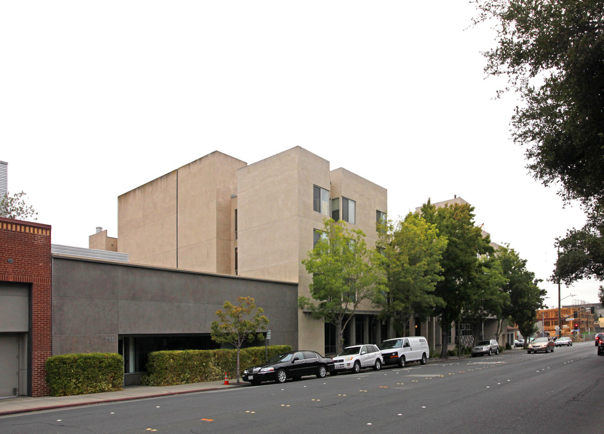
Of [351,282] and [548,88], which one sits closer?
[548,88]

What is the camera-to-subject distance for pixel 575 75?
1122cm

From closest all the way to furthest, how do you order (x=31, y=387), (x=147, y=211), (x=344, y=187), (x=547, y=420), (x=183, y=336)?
(x=547, y=420) < (x=31, y=387) < (x=183, y=336) < (x=344, y=187) < (x=147, y=211)

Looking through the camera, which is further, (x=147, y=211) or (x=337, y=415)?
(x=147, y=211)

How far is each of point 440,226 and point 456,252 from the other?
2369 millimetres

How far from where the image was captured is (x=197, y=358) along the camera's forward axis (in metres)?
24.1

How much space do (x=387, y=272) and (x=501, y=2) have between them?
25631 millimetres

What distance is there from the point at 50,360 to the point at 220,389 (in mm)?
6530

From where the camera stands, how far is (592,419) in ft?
38.3

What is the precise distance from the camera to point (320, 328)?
34969 mm

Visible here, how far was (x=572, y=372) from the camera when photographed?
24.8 m

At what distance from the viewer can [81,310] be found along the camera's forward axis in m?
21.1

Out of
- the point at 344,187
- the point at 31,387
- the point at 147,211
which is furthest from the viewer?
the point at 147,211

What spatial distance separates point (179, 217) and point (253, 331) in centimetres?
1911

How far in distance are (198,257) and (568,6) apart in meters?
33.9

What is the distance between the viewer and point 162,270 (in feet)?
81.5

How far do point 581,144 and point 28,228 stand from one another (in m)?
18.3

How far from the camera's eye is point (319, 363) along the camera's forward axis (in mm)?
25438

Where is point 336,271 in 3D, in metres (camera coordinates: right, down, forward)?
(2.01, 3.22, 31.09)

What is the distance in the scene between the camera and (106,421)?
12477 mm

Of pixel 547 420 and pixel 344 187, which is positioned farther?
pixel 344 187

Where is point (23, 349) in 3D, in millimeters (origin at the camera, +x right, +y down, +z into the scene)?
(-10241, 4883, 19359)

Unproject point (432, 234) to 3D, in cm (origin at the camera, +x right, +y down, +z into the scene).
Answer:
(929, 127, 3753)
